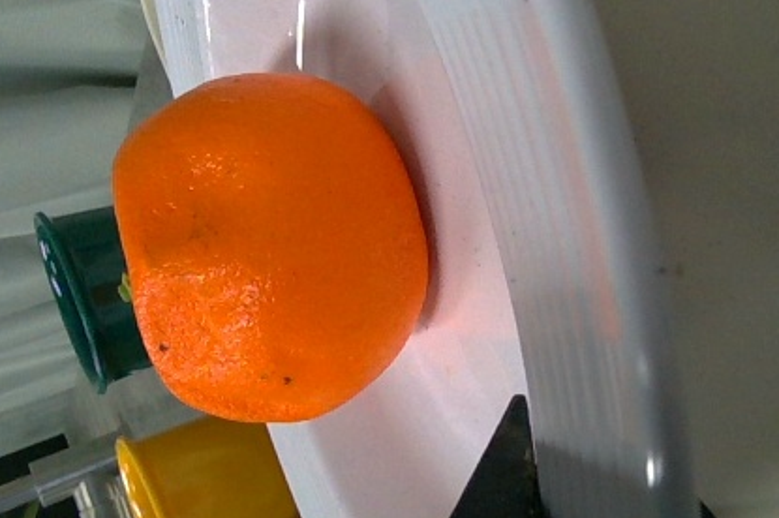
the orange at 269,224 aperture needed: 5 cm
